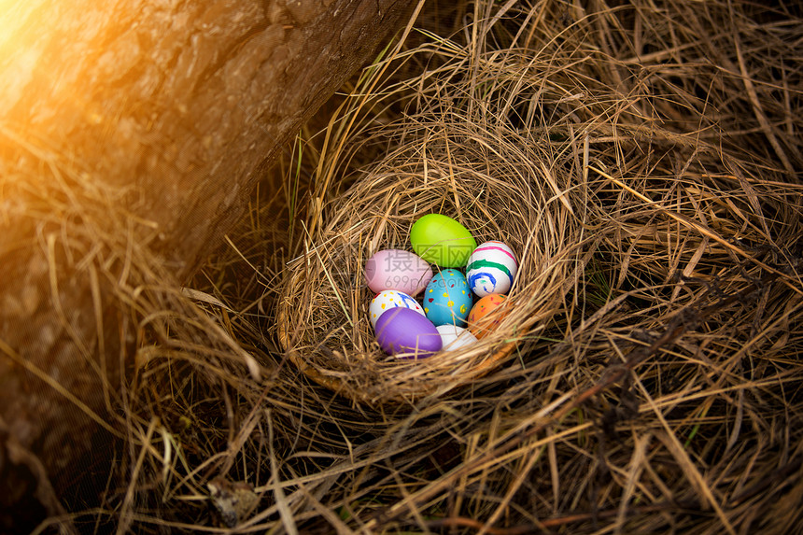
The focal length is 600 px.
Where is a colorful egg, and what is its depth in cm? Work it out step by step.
Position in the image: (442, 241)
Edge pixels: (411, 228), (471, 253)
Apparent size = √((471 - 411)² + (253 - 228)²) = 65 px
Real size ≈ 5.5 cm
Depth = focal length · real size / apparent size = 600 · 5.5 / 65 = 50.8 cm
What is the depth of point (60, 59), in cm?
37.7
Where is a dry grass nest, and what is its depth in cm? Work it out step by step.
Position in the image: (387, 217)
Edge pixels: (295, 362), (542, 166)
Apparent size = √((542 - 295)² + (362 - 166)²) = 315 px
Real size ≈ 26.1 cm
Depth = focal length · real size / apparent size = 600 · 26.1 / 315 = 49.7 cm
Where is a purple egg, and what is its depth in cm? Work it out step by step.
Position in the image: (407, 333)
Edge pixels: (376, 323), (442, 344)
Apparent size = √((442 - 376)² + (344 - 323)²) = 69 px
Real size ≈ 5.1 cm
Depth = focal length · real size / apparent size = 600 · 5.1 / 69 = 44.3 cm
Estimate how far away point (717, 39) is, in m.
0.619
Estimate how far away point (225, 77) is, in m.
0.401
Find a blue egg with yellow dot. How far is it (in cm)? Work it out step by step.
Position in the image: (447, 299)
Edge pixels: (445, 324), (451, 269)
Apparent size = √((451 - 445)² + (324 - 269)²) = 55 px
Real size ≈ 4.5 cm
Depth = focal length · real size / apparent size = 600 · 4.5 / 55 = 49.1 cm
